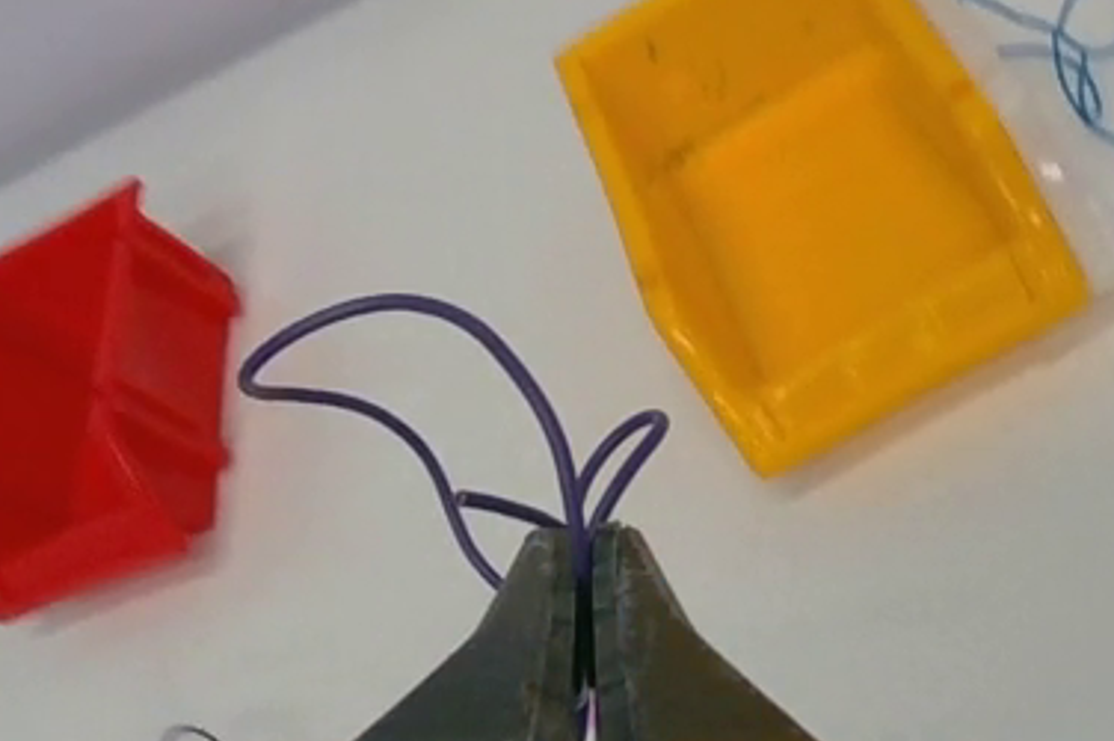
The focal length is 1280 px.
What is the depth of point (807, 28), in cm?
50.0
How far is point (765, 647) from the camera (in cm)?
42.8
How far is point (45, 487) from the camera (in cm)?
63.8
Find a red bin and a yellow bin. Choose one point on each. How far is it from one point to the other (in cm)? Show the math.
Red bin: at (119, 431), depth ≈ 54.8 cm
Yellow bin: at (842, 247), depth ≈ 48.0 cm
Gap across the image ≈ 30.5 cm
Depth gap = 54.8 − 48.0 = 6.8 cm
Straight-line distance = √(gap across the image² + depth gap²) = √(30.5² + 6.8²) = 31.2 cm
